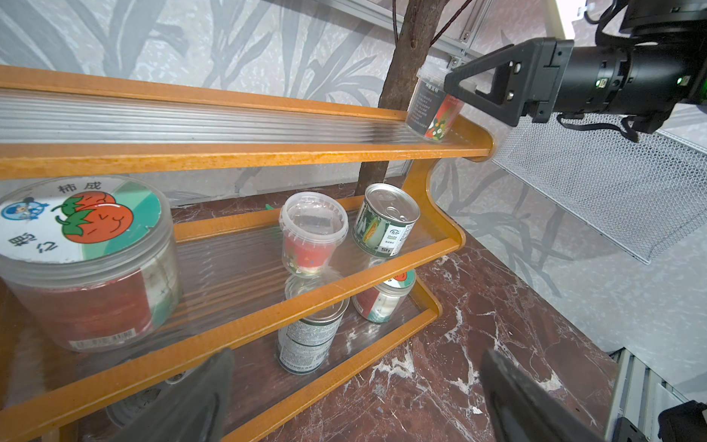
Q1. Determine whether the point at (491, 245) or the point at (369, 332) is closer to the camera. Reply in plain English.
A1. The point at (369, 332) is nearer.

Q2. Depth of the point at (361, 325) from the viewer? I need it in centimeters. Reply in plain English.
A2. Around 42.3 centimetres.

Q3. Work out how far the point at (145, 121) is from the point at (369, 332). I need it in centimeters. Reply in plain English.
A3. It's about 38.1 centimetres.

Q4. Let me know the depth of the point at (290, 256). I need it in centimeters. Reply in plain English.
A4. 26.2 centimetres from the camera.

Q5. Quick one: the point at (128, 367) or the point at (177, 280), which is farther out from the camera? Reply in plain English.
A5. The point at (177, 280) is more distant.

